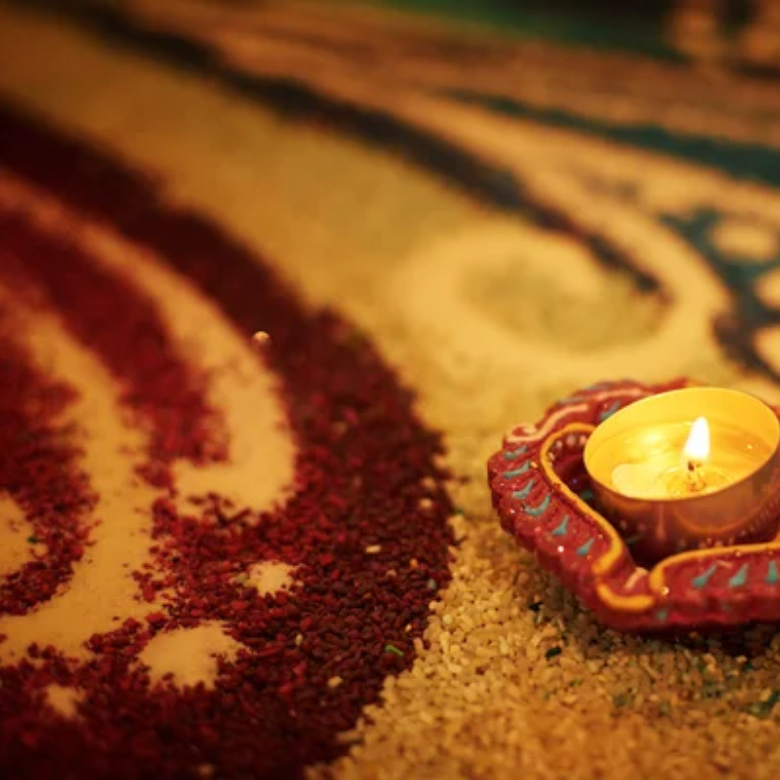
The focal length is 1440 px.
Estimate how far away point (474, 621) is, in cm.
29.5
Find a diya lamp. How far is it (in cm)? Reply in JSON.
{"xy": [691, 506], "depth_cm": 27.5}
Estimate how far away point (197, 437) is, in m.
0.342
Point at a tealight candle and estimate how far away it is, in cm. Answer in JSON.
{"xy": [689, 470], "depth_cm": 28.7}
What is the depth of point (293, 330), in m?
0.385
